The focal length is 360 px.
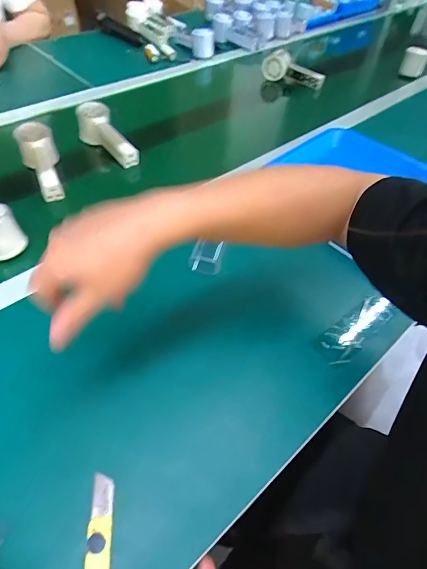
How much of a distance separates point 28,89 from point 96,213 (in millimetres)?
880

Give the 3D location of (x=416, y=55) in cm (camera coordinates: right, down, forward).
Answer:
(54.6, -61.7, 98.1)

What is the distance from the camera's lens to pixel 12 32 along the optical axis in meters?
1.072

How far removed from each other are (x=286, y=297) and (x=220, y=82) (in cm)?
89.5

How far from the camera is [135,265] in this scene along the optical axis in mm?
285

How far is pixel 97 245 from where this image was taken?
282 millimetres

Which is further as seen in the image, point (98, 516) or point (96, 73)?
point (96, 73)

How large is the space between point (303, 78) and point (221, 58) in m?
0.256

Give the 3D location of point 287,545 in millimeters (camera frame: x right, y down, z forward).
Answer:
(85, 301, 419)

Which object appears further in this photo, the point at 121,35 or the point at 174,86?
the point at 174,86

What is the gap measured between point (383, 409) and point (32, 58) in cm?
115.7

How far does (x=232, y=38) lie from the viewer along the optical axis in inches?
46.86

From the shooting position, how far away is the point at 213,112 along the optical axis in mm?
1315

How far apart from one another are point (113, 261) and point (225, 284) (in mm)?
237

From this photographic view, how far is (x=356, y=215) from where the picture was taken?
0.323m

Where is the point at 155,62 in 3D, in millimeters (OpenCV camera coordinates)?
(-170, -655, 1075)

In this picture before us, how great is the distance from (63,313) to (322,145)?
0.602 m

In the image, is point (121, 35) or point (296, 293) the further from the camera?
point (121, 35)

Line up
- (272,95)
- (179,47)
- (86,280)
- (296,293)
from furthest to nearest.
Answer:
(179,47) > (272,95) > (296,293) > (86,280)

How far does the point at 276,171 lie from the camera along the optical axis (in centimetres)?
33.6

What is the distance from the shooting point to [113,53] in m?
1.104

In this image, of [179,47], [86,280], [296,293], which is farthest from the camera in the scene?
[179,47]

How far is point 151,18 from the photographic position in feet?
3.652
